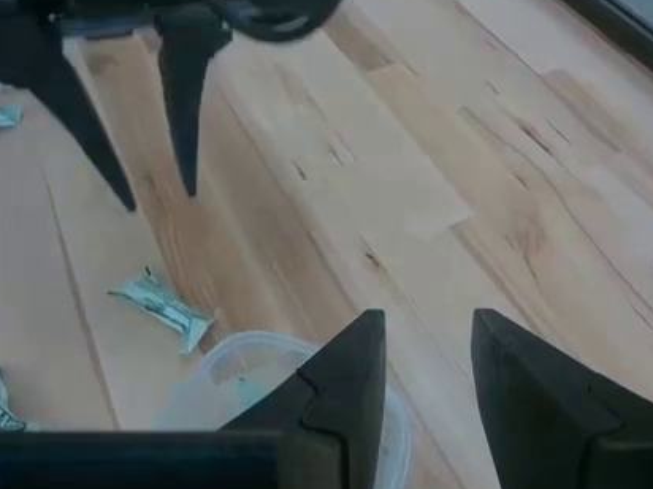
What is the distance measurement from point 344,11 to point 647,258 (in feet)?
1.009

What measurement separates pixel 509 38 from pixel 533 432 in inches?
16.55

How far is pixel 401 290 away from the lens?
0.282 metres

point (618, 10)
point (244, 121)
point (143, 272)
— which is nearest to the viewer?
point (143, 272)

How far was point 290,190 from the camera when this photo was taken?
323 millimetres

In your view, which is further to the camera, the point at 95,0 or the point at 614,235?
the point at 614,235

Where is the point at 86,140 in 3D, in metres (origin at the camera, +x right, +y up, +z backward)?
(-0.103, 0.045, -0.234)

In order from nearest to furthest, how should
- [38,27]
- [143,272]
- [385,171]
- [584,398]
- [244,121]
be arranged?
[584,398] < [38,27] < [143,272] < [385,171] < [244,121]

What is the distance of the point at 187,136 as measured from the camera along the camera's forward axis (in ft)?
0.817

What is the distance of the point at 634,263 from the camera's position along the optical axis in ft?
0.960

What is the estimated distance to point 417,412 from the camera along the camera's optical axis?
0.804 feet

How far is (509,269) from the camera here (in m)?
0.290

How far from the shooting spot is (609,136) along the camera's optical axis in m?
0.354

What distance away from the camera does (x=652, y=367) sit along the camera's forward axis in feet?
0.839

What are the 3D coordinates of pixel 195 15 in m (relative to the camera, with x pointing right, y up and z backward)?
(-0.057, 0.101, -0.233)

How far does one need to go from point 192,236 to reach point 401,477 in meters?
0.171

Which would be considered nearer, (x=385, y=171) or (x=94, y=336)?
(x=94, y=336)

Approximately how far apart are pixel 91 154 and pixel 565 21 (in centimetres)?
40.5

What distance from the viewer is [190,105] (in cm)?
24.4

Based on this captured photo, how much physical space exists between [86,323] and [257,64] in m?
0.223

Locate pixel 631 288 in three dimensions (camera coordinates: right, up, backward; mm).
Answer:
(178, -26, -283)

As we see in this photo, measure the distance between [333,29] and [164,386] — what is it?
0.307 metres

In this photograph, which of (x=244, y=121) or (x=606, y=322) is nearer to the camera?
(x=606, y=322)
